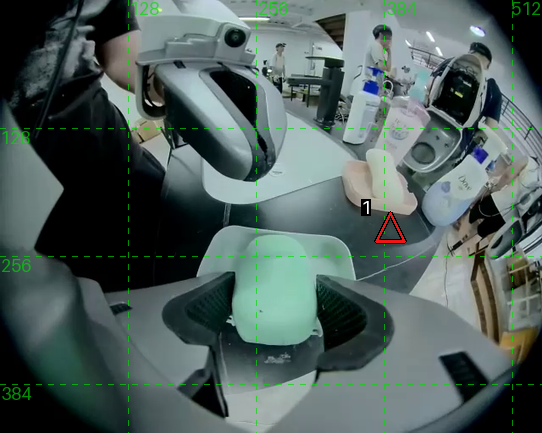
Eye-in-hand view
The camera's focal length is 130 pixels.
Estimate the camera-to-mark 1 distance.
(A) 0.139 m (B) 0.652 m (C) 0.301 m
(A)
